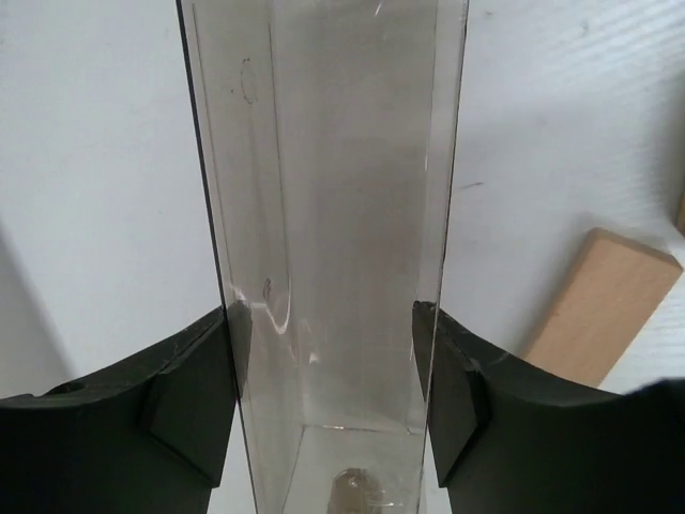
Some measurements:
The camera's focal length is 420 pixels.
How far off is the spot at pixel (x=660, y=185) from whoever took this picture?
=> 6.0 inches.
how far the spot at pixel (x=660, y=185) from the spot at pixel (x=316, y=25)
=> 5.6 inches.
does the spot at pixel (x=630, y=376) sit further than 9 inches away from the lens
Yes or no?
=> No.
How far away does the spot at pixel (x=316, y=25) sit from the point where this was shot?
=> 6.2 inches.
Tell me how far into the scene the spot at pixel (x=52, y=121) sits, measured from the camera.
=> 10.9 inches.
distance from camera to the spot at pixel (x=39, y=123)?
=> 11.1 inches.
I'm trying to tell which is farther from the camera, the spot at pixel (x=422, y=341) or the spot at pixel (x=196, y=405).
=> The spot at pixel (x=422, y=341).
